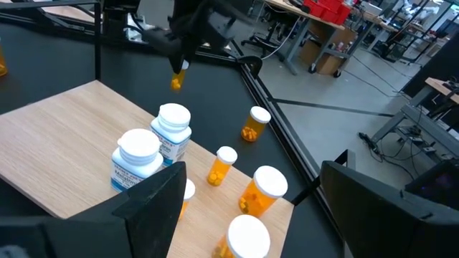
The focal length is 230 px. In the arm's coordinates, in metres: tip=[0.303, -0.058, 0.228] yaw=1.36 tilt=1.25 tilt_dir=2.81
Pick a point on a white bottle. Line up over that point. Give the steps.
White bottle: at (136, 158)
Spot straight below the gripper: below the image
Gap right in the image ≈ -0.071 m
Gap up in the image ≈ 0.089 m
Image right, in the arm's axes = (cos(yaw), sin(yaw)) = (cos(1.36), sin(1.36)) = (0.209, 0.978)
Image up, in the arm's axes = (-sin(yaw), cos(yaw)) = (-0.978, 0.209)
Move = gap right * image right + gap up * image up = -0.071 * (0.209, 0.978) + 0.089 * (-0.978, 0.209) = (-0.102, -0.051) m
New position = tip + move = (0.303, -0.058) + (-0.102, -0.051) = (0.201, -0.109) m
Length of the move = sqrt((-0.102)^2 + (-0.051)^2) = 0.114 m
Lined up before the move (within 0.02 m)? 0.114 >= 0.02, so no
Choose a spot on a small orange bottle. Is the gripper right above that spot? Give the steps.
Small orange bottle: at (226, 154)
Spot straight below the gripper: below the image
Gap right in the image ≈ 0.030 m
Gap up in the image ≈ 0.142 m
Image right, in the arm's axes = (cos(yaw), sin(yaw)) = (cos(1.36), sin(1.36)) = (0.209, 0.978)
Image up, in the arm's axes = (-sin(yaw), cos(yaw)) = (-0.978, 0.209)
Move = gap right * image right + gap up * image up = 0.030 * (0.209, 0.978) + 0.142 * (-0.978, 0.209) = (-0.133, 0.059) m
New position = tip + move = (0.303, -0.058) + (-0.133, 0.059) = (0.170, 0.001) m
Length of the move = sqrt((-0.133)^2 + 0.059^2) = 0.145 m
Lined up (within 0.02 m)? 0.145 >= 0.02, so no
